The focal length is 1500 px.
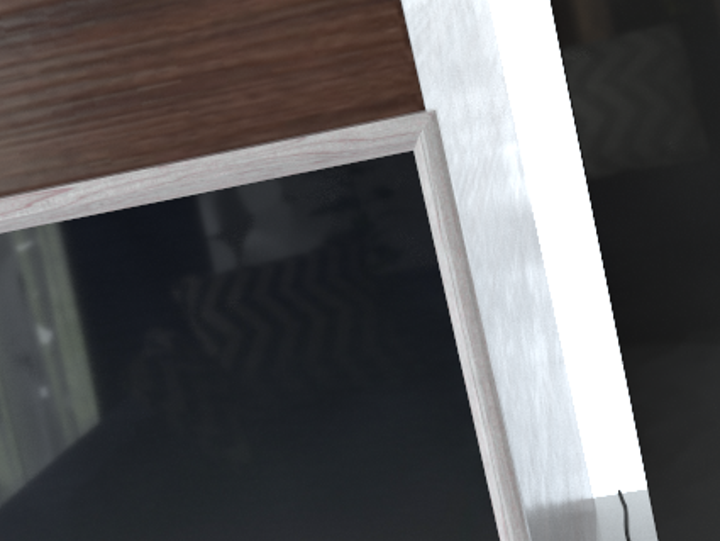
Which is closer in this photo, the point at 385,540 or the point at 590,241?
the point at 385,540

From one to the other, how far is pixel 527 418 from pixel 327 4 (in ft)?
1.55

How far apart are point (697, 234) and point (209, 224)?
0.40 meters

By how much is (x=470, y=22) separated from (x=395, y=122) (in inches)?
19.7

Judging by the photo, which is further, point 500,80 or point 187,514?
point 500,80

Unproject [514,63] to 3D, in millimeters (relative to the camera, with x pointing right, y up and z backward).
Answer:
(264, 354, -2546)

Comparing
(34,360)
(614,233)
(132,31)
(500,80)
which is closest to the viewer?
(132,31)

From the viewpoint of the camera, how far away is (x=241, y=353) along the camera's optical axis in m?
1.12

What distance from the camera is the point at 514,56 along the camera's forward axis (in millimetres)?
2542

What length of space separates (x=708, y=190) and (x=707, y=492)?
0.88 feet

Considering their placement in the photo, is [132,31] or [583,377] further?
[583,377]

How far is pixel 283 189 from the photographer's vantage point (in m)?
1.08

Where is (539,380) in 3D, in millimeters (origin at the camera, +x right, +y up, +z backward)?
(185, -113, -1531)

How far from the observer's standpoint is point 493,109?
5.24 feet

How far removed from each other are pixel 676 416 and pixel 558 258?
1.40m

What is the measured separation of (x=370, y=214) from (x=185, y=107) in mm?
153

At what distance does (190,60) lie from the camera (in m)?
1.07

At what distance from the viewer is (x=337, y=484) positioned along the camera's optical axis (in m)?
1.13

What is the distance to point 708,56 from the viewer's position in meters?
1.17

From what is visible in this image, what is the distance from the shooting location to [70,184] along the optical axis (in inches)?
43.3

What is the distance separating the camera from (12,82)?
43.1 inches

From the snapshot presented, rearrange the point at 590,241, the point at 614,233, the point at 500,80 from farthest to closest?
the point at 590,241, the point at 500,80, the point at 614,233

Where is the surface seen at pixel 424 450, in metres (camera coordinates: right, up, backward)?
(0.05, -0.13, -1.11)
